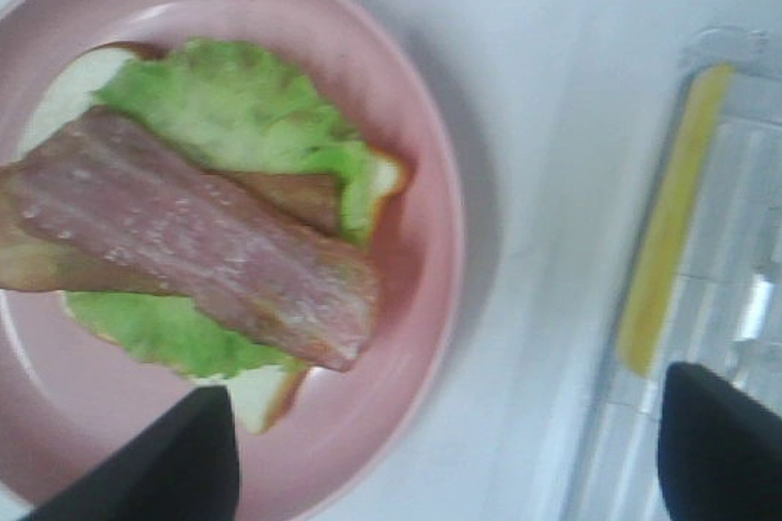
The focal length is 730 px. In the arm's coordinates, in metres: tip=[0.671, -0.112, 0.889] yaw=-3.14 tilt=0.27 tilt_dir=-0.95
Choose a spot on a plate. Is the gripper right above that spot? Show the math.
Plate: at (59, 396)
Spot straight below the gripper: (488, 262)
Error right in the picture ~ -0.165 m
Error up in the picture ~ -0.056 m
Picture right, in the arm's axes = (cos(yaw), sin(yaw)) = (cos(-3.14), sin(-3.14)) = (-1.000, -0.002)
Picture up, in the arm's axes = (-sin(yaw), cos(yaw)) = (0.002, -1.000)
Move = error right * picture right + error up * picture up = -0.165 * (-1.000, -0.002) + (-0.056) * (0.002, -1.000) = (0.165, 0.056) m
New position = tip + move = (0.671, -0.112) + (0.165, 0.056) = (0.836, -0.056) m
Length of the move = sqrt(0.165**2 + 0.056**2) = 0.174 m
Lined up (within 0.02 m)? 0.174 >= 0.02, so no
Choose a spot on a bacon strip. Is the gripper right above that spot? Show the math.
Bacon strip: at (101, 190)
Spot straight below the gripper: (488, 262)
Error right in the picture ~ -0.131 m
Error up in the picture ~ 0.026 m
Picture right, in the arm's axes = (cos(yaw), sin(yaw)) = (cos(-3.14), sin(-3.14)) = (-1.000, -0.002)
Picture up, in the arm's axes = (-sin(yaw), cos(yaw)) = (0.002, -1.000)
Move = error right * picture right + error up * picture up = -0.131 * (-1.000, -0.002) + 0.026 * (0.002, -1.000) = (0.131, -0.026) m
New position = tip + move = (0.671, -0.112) + (0.131, -0.026) = (0.802, -0.138) m
Length of the move = sqrt(0.131**2 + (-0.026)**2) = 0.134 m
Lined up (within 0.02 m)? 0.134 >= 0.02, so no
